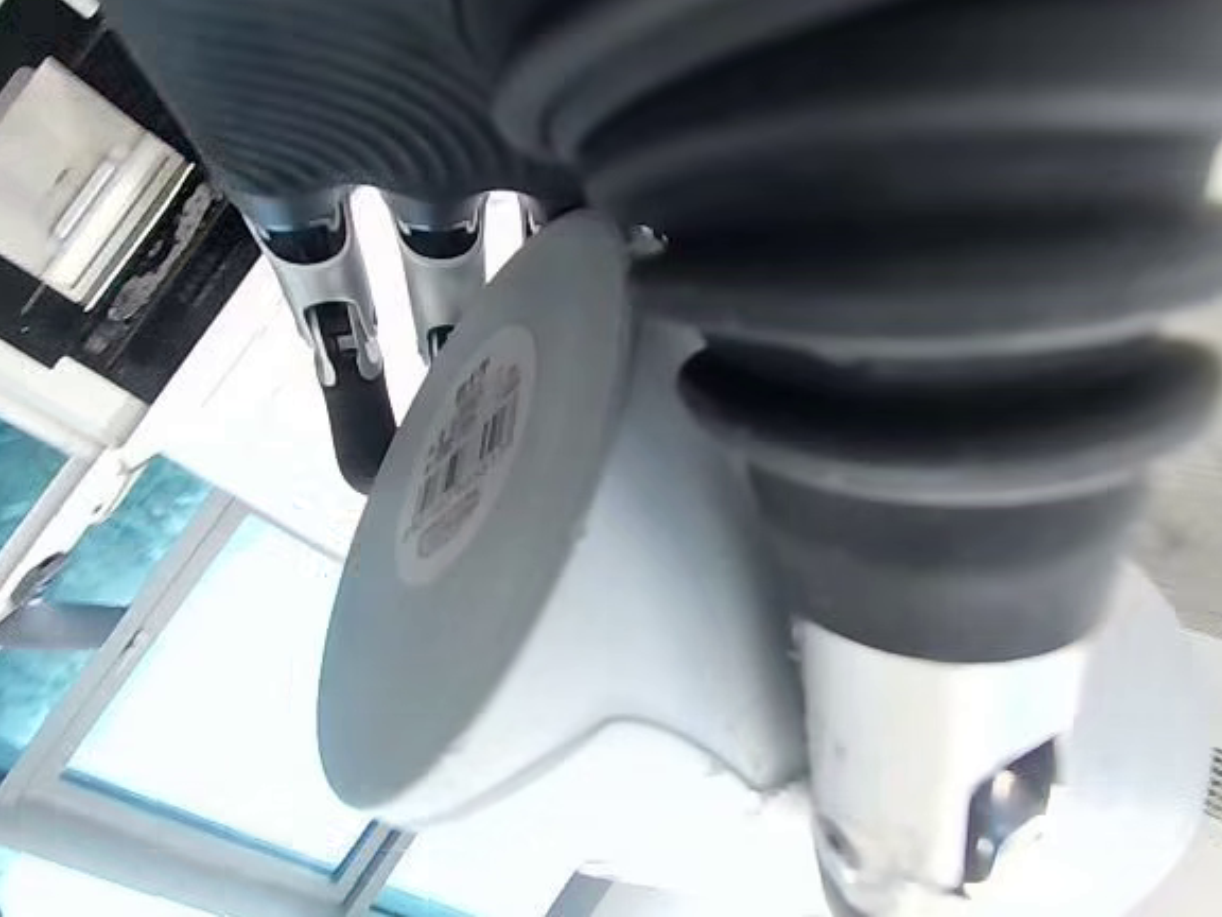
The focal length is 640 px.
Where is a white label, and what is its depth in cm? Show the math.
Pixel: (472, 444)
Opposite edges: (411, 581), (524, 327)
Apparent size = √((524 − 411)² + (581 − 327)²) = 278 px
Physical size ≈ 4.3 cm
Distance = focal length × physical size ÷ apparent size = 640 × 4.3 ÷ 278 = 9.9 cm
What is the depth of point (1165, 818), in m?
0.091
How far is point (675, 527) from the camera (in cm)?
7.2
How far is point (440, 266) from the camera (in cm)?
15.3
